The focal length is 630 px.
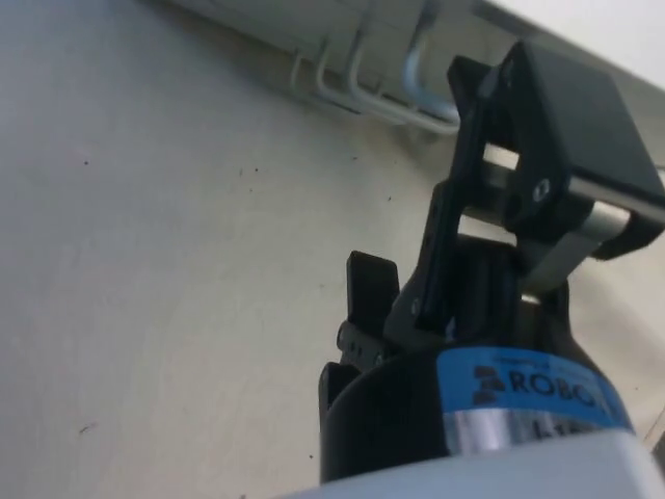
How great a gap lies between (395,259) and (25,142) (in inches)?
12.13

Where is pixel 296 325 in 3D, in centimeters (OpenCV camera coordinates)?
(-3.3, 5.7, 55.6)

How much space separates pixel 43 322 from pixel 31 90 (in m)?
0.178

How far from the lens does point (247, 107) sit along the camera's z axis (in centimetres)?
49.9

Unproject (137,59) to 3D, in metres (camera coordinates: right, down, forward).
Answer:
(-0.146, -0.149, 0.473)

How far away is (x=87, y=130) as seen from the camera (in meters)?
0.478

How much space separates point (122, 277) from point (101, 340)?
57 mm

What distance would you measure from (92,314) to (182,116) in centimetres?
17.5

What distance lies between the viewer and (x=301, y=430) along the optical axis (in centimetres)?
58.3

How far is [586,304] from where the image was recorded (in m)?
0.615

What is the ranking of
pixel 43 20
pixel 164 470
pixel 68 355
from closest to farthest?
pixel 43 20
pixel 68 355
pixel 164 470

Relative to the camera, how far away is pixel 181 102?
48.8 centimetres

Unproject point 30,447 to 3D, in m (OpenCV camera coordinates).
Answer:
(-0.252, 0.155, 0.530)

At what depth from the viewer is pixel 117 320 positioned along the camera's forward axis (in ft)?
1.705

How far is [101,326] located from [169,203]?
0.382ft

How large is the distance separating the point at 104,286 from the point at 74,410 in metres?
0.110

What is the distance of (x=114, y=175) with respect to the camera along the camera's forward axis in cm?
49.0

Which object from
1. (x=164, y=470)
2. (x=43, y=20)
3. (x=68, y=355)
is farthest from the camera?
(x=164, y=470)

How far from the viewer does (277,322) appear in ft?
1.810

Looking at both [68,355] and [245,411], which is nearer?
[68,355]

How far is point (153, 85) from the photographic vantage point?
48.0cm

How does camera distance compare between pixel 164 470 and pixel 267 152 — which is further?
pixel 164 470

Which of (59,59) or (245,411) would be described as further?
(245,411)
